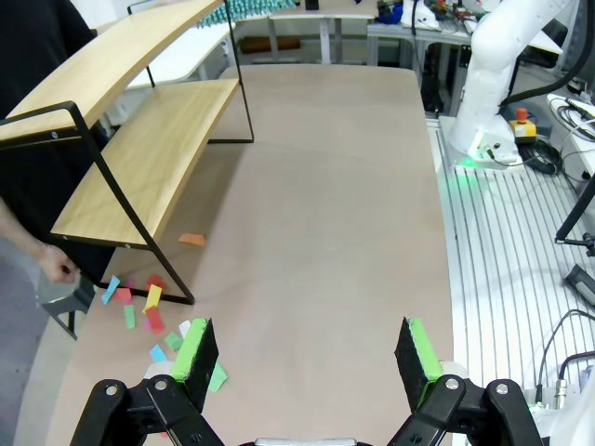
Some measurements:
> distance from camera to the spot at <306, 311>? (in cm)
I'd estimate 48.5 cm.
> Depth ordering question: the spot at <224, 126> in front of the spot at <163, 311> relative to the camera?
Nope.
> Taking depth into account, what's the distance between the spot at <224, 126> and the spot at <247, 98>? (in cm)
Straight line: 13.5 cm.
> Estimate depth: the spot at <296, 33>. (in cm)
322.2 cm.
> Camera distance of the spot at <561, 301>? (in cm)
57.6 cm.
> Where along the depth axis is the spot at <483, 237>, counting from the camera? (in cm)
It's 70.3 cm away.
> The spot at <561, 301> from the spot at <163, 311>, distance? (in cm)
It comes to 80.2 cm.
